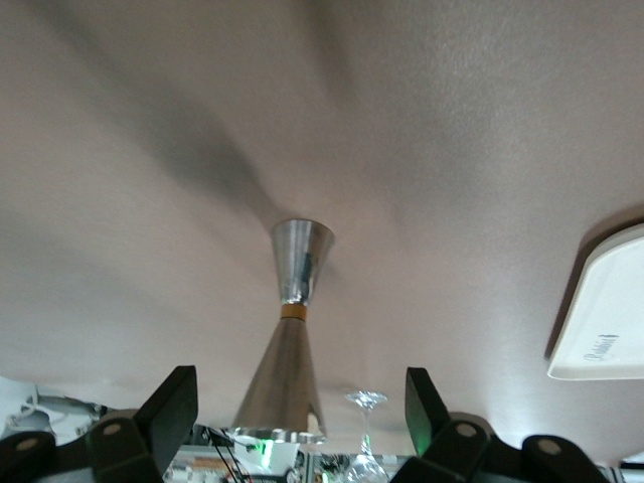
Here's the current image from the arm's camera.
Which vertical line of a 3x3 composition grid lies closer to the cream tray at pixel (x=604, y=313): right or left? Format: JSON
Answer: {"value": "right"}
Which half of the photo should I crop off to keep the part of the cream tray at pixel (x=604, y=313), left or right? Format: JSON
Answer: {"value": "left"}
